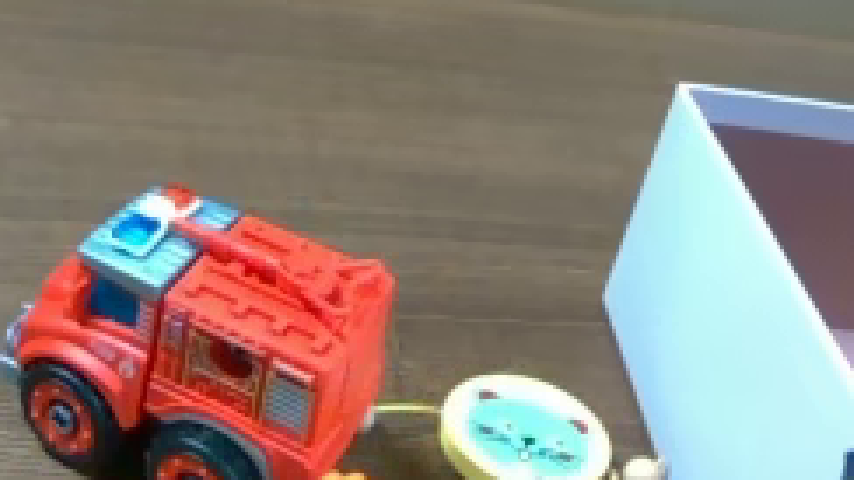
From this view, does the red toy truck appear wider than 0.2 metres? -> no
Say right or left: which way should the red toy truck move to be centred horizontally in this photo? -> right
